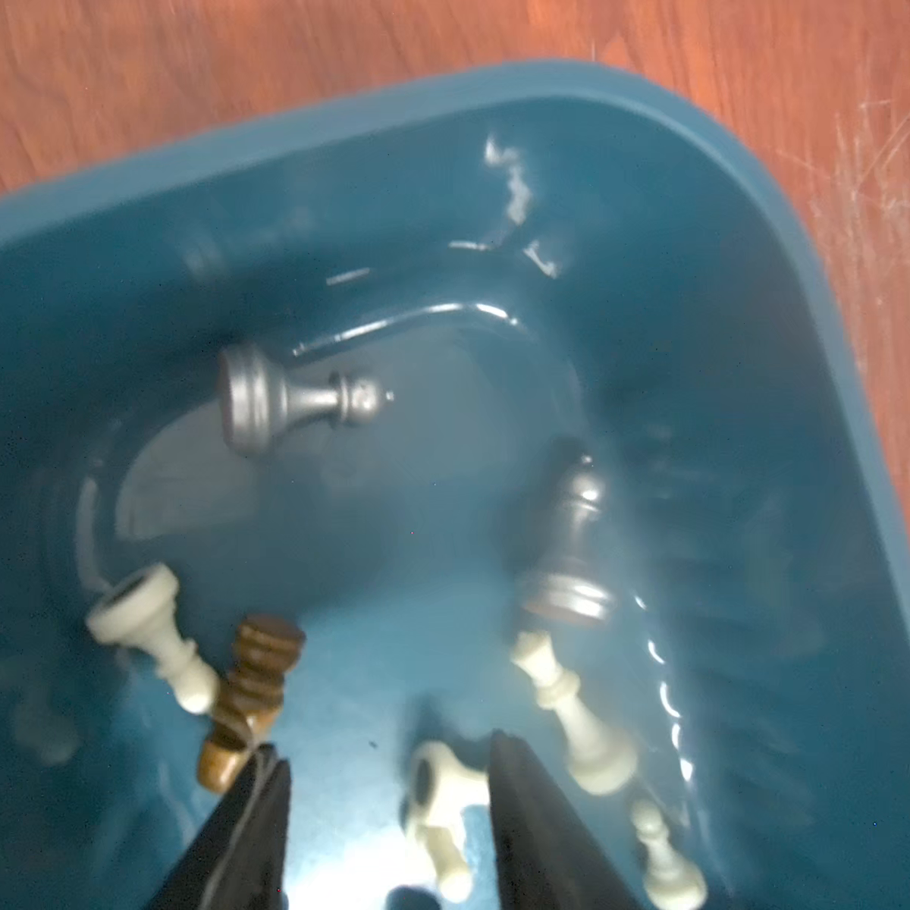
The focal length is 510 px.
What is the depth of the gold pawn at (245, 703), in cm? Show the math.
True size ~ 1.6 cm
Opposite edges: (217, 695), (278, 714)
Size in pixels = sqrt((278 - 217)**2 + (714 - 695)**2) = 64 px
Depth = focal length * true size / size in pixels = 510 * 1.6 / 64 = 12.8 cm
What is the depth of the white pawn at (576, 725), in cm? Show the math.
True size ~ 5.0 cm
Opposite edges: (514, 647), (623, 785)
Size in pixels = sqrt((623 - 514)**2 + (785 - 647)**2) = 176 px
Depth = focal length * true size / size in pixels = 510 * 5.0 / 176 = 14.5 cm
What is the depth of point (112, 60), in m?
0.134
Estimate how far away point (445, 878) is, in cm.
13.3
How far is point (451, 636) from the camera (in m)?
0.143
